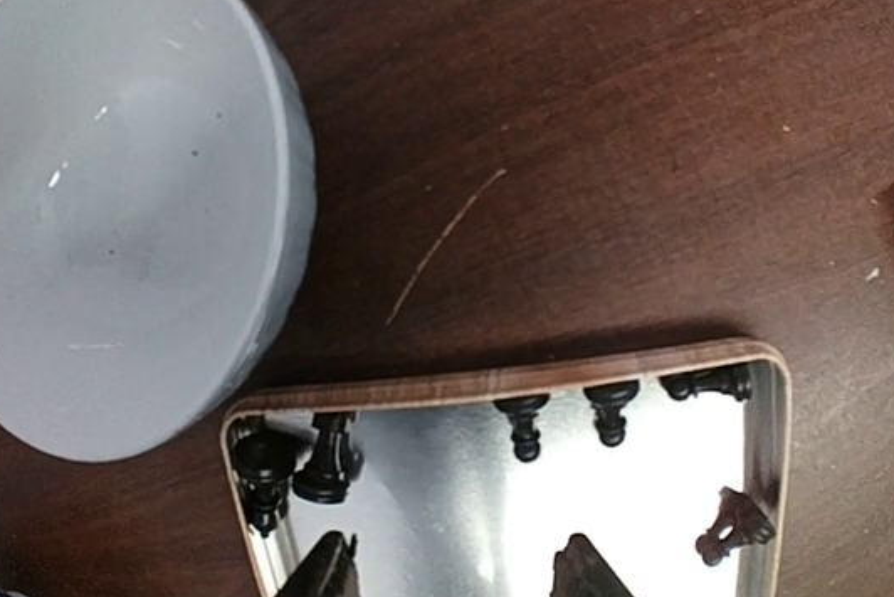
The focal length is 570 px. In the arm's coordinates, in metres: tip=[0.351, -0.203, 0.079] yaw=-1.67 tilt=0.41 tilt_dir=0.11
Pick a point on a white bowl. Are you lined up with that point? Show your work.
White bowl: at (115, 174)
Where the gripper would land: (476, 441)
Error right in the picture ≈ -0.111 m
Error up in the picture ≈ 0.080 m
Picture right, in the arm's axes = (cos(yaw), sin(yaw)) = (cos(-1.67), sin(-1.67)) = (-0.099, -0.995)
Picture up, in the arm's axes = (-sin(yaw), cos(yaw)) = (0.995, -0.099)
Move = error right × picture right + error up × picture up = -0.111 × (-0.099, -0.995) + 0.080 × (0.995, -0.099) = (0.091, 0.103) m
Target = tip + move = (0.351, -0.203) + (0.091, 0.103) = (0.442, -0.100) m
Length of the move = √(0.091² + 0.103²) = 0.137 m
Lined up (within 0.02 m)? 0.137 ≥ 0.02, so no
